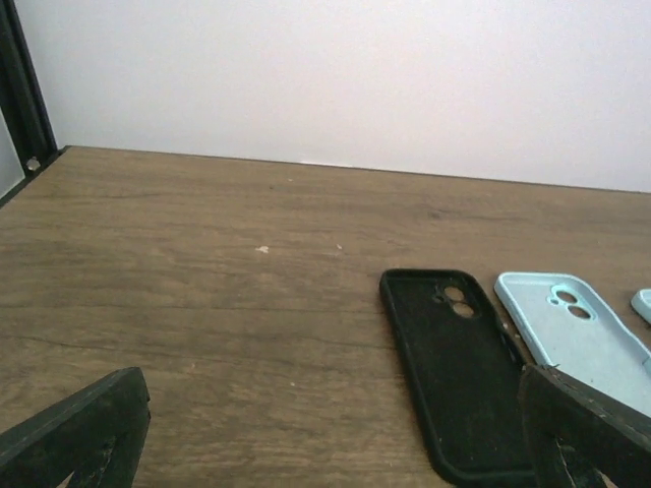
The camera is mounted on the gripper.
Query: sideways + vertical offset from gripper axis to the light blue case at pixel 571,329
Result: 6.8 inches to the right, 3.9 inches down
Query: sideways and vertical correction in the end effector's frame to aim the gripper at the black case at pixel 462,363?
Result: 3.2 inches to the right, 3.8 inches down
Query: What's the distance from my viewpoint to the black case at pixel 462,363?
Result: 9.6 inches
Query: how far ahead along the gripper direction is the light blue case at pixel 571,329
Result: 6.3 inches
